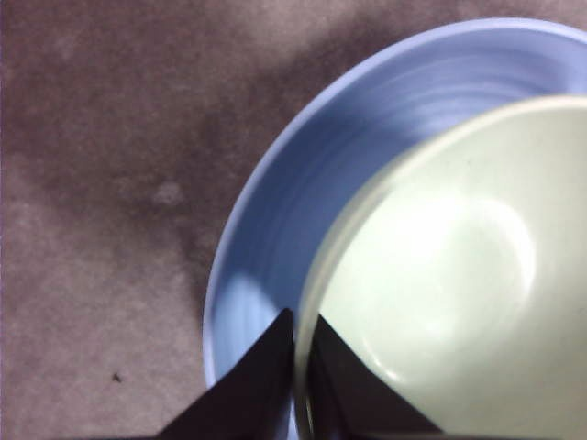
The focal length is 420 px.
sensor-to-pixel (194, 265) distance ... 150 millimetres
sensor-to-plate at (275, 220) distance ... 150 millimetres
sensor-to-bowl at (449, 274) distance ... 163 millimetres
sensor-to-pixel (480, 359) distance ... 165 millimetres
sensor-to-pixel (396, 141) distance ... 160 millimetres
sensor-to-pixel (371, 71) distance ... 148 millimetres
pixel (516, 51) depth estimate ... 160 millimetres
